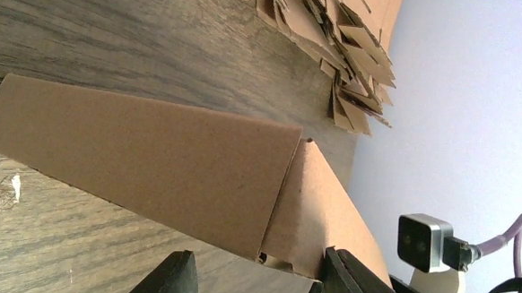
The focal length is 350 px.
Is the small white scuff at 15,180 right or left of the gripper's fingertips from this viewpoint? Left.
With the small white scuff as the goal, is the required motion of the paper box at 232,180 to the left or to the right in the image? Left.
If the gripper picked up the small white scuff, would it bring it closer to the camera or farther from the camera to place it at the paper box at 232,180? Closer.
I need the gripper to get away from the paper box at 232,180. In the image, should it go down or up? Down.
